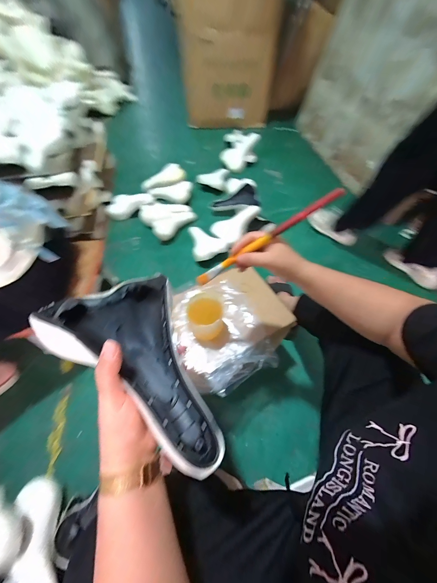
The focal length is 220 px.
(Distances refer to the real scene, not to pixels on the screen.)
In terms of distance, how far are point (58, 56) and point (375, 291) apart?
2368 millimetres

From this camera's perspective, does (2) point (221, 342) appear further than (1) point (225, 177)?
No

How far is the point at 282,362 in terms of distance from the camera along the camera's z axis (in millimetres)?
794

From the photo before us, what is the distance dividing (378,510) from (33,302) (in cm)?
72.9

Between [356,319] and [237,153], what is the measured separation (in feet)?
4.785

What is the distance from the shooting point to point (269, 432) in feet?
2.209

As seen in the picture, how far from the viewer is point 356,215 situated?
116.8cm

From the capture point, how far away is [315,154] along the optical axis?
5.331ft

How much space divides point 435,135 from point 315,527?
1.089 metres

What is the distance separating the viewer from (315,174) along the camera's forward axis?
4.930 ft

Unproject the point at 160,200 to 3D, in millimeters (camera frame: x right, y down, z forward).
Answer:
(-328, -516, 1258)

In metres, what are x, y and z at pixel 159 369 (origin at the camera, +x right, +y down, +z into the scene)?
(-0.066, 0.088, 0.251)

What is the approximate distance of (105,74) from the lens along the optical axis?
5.706 ft

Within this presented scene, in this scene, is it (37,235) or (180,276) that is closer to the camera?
(37,235)

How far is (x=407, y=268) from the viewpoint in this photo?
0.997 m

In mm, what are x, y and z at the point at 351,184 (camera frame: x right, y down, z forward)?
(837, -671, 1395)

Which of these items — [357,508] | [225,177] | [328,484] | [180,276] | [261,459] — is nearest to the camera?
[357,508]

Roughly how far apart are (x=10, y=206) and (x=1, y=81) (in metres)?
1.964

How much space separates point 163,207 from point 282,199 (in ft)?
2.598

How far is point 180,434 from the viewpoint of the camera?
20.6cm

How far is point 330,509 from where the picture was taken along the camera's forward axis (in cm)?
22.0

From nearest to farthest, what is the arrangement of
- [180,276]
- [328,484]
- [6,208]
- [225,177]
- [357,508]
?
[357,508]
[328,484]
[6,208]
[180,276]
[225,177]

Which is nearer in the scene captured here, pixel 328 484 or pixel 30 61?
pixel 328 484
